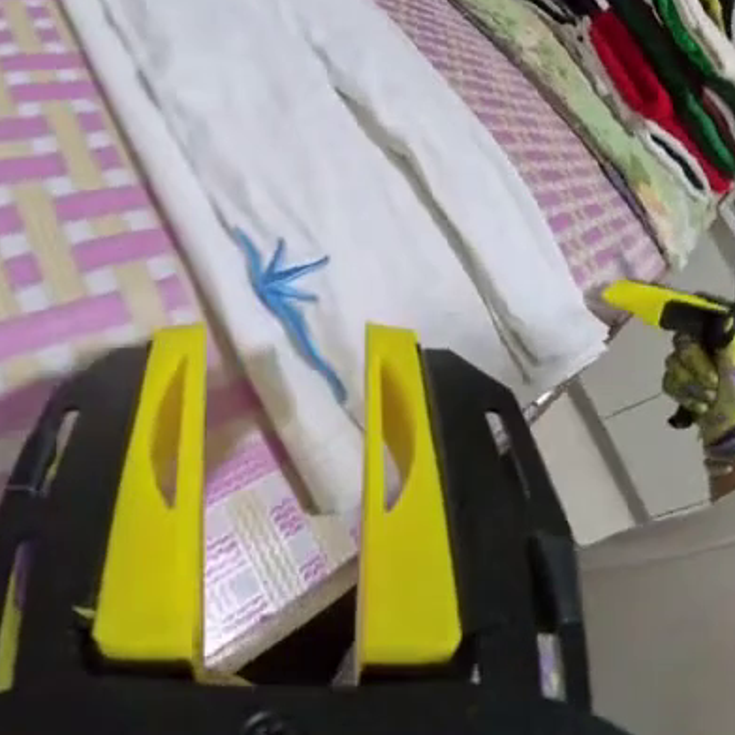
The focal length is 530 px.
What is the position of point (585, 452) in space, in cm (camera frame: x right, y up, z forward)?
(88.9, -34.8, 206.3)

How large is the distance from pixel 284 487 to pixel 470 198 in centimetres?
27.9

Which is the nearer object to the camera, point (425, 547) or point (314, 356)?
point (425, 547)

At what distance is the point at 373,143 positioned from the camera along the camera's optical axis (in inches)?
14.25

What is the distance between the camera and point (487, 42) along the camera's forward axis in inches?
30.31

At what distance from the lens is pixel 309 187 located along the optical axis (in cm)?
29.7

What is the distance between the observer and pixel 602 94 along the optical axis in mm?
792

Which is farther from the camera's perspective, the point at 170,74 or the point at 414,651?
the point at 170,74

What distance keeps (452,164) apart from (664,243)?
526 millimetres

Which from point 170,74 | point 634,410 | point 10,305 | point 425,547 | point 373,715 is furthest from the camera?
point 634,410

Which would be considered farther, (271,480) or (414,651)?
(271,480)

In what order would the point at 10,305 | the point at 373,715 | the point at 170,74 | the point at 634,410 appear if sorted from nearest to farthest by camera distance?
the point at 373,715, the point at 10,305, the point at 170,74, the point at 634,410

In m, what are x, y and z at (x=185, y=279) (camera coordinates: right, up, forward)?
(-0.088, 0.043, 0.244)

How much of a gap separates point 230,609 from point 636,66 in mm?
967

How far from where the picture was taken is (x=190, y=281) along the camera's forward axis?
0.809 feet

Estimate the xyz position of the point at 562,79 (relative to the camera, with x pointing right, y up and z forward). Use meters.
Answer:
(0.337, 0.468, 0.774)

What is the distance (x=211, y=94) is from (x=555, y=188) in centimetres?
43.9

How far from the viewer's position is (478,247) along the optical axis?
14.99 inches

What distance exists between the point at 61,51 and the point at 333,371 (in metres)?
0.262

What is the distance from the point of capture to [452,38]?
669 mm

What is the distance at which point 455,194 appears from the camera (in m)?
0.393

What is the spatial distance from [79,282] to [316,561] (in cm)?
16.5

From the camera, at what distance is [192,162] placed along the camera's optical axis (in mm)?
260
